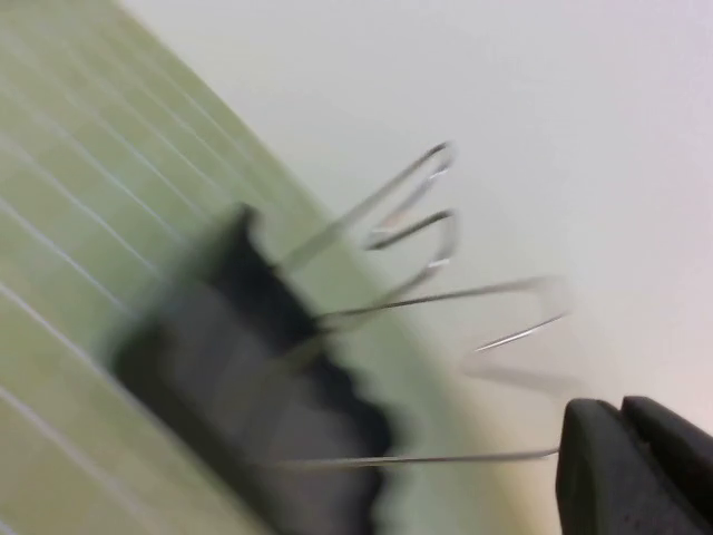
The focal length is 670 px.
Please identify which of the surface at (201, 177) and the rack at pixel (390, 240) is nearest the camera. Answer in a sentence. Of the rack at pixel (390, 240) and the surface at (201, 177), the one nearer the lens is the surface at (201, 177).
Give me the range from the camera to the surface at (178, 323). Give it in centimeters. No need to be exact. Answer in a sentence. The z-distance from the camera to the surface at (178, 323) is 35 centimeters.
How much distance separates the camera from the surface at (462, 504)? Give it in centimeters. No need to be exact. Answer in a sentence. The surface at (462, 504) is at a depth of 54 centimeters.
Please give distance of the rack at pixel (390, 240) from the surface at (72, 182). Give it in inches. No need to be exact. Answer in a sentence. The 3D distance between the rack at pixel (390, 240) and the surface at (72, 182) comes to 12 inches.
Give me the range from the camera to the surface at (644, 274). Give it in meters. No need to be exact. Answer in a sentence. Relative to the camera, the surface at (644, 274) sits at a depth of 0.59 meters.
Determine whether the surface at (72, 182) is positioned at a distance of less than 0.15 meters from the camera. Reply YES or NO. NO
